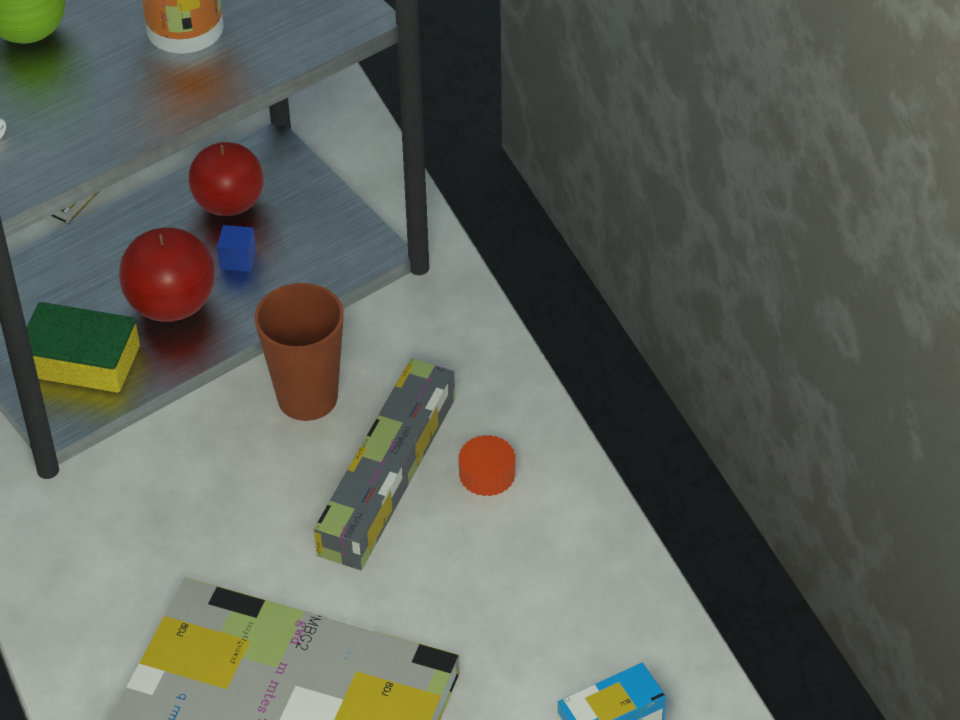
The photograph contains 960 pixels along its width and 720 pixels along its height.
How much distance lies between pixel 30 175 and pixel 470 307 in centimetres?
46.2

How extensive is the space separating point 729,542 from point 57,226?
0.915 metres

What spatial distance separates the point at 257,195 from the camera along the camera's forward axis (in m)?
2.195

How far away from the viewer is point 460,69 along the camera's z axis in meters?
3.286

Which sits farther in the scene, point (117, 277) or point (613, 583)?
point (117, 277)

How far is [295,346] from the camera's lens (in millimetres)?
1990

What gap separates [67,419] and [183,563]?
0.179 m

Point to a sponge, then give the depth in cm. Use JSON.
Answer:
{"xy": [82, 346], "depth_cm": 206.4}

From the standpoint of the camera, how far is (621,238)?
113.07 inches

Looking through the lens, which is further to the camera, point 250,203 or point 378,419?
point 250,203

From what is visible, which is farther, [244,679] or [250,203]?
[250,203]

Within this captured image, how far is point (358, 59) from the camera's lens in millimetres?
1963

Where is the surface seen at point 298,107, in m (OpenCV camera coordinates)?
(-0.176, -0.244, 2.335)

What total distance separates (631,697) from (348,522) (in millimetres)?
283

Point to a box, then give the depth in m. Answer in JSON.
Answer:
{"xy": [384, 464], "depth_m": 1.993}

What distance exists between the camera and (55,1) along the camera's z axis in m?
1.930

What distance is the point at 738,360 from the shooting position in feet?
8.695

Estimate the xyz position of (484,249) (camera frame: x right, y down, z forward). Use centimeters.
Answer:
(0.6, -14.0, 306.3)

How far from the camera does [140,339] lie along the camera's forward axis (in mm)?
2118
